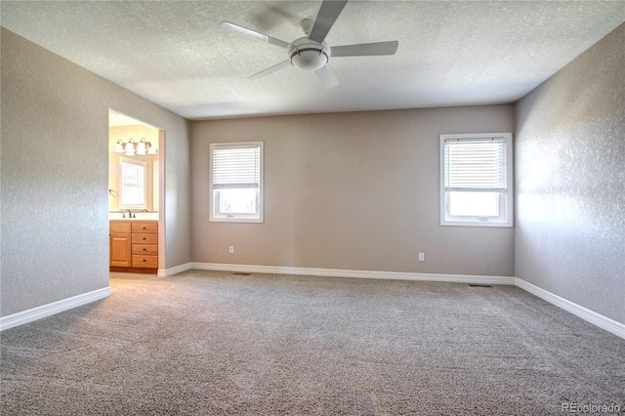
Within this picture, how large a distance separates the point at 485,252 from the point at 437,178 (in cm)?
129

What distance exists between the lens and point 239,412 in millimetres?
1504

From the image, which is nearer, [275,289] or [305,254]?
[275,289]

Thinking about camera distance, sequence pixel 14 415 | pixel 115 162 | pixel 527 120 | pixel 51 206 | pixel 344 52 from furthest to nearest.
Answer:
pixel 115 162 > pixel 527 120 > pixel 51 206 > pixel 344 52 > pixel 14 415

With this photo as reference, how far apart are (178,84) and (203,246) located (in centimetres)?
270

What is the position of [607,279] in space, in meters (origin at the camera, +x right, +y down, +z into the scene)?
(2.65, 0.65, 2.56)

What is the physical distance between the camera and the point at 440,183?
4.32 metres

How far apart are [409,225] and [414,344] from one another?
7.78ft

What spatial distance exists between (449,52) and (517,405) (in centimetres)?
290

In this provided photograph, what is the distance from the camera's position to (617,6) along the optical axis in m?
2.17

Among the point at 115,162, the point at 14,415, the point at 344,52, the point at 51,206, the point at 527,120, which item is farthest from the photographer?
the point at 115,162

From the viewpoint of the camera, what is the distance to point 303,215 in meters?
4.74

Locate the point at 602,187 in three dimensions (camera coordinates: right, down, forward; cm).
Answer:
(267, -18, 263)

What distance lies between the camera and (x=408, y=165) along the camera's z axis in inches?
173

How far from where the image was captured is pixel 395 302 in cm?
333

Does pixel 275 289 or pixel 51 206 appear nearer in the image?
pixel 51 206

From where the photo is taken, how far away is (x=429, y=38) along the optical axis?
2578 millimetres

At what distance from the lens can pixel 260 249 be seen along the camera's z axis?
192 inches

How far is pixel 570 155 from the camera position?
9.96 feet

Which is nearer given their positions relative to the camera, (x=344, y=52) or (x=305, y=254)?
(x=344, y=52)

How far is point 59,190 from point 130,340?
1.81 metres

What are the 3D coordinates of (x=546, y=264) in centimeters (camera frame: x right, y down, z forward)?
(279, 67, 341)

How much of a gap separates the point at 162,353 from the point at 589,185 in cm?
407
